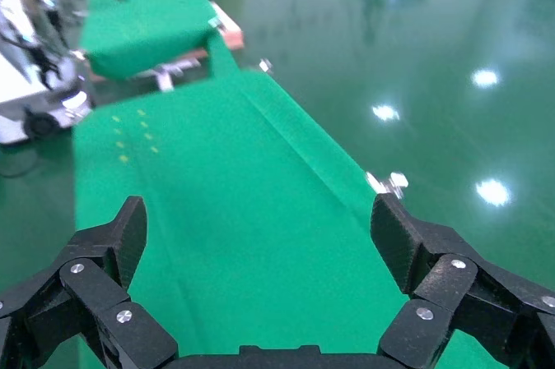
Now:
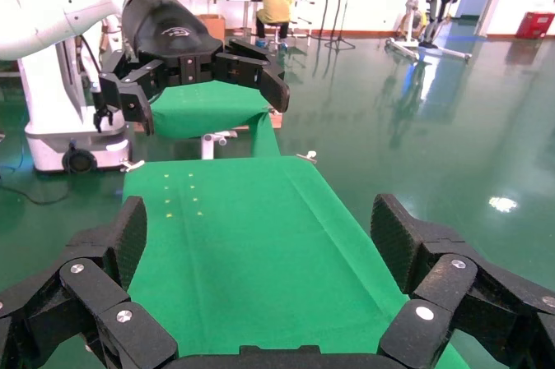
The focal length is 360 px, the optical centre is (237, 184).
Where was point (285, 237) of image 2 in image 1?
[246, 155]
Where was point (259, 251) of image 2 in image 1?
[221, 176]
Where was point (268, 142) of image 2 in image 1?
[223, 60]
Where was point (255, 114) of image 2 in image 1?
[204, 33]
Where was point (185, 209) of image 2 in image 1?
[139, 150]
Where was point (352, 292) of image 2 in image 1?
[318, 197]
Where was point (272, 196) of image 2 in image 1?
[230, 116]
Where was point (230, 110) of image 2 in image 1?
[176, 34]
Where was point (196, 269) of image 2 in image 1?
[158, 208]
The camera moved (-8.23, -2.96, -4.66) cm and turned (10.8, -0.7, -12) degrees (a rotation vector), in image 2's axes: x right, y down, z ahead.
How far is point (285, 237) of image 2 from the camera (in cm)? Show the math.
Match in image 1: (246, 155)
Lens distortion: small
With the camera's turn undone = (246, 155) rotated by (-10.8, 0.7, 12) degrees = (249, 226)
Disparity in x = 249 - 285 = -36 px
Pixels from centre = 249 - 237 = 12 px
Depth = (focal length × move right - pixels from centre × move ahead) / disparity = (360 × (-8.23) - 12 × (-4.66)) / (-36) = (-2962.8 - (-55.92)) / (-36) = -2906.88 / (-36) = 80.7 cm
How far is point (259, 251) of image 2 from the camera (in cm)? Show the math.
Match in image 1: (221, 176)
Lens distortion: small
With the camera's turn undone = (221, 176) rotated by (-10.8, 0.7, 12) degrees = (220, 241)
Disparity in x = 220 - 259 = -39 px
Pixels from centre = 220 - 237 = -17 px
Depth = (focal length × move right - pixels from centre × move ahead) / disparity = (360 × (-8.23) - (-17) × (-4.66)) / (-39) = (-2962.8 - 79.22) / (-39) = -3042.02 / (-39) = 78.0 cm
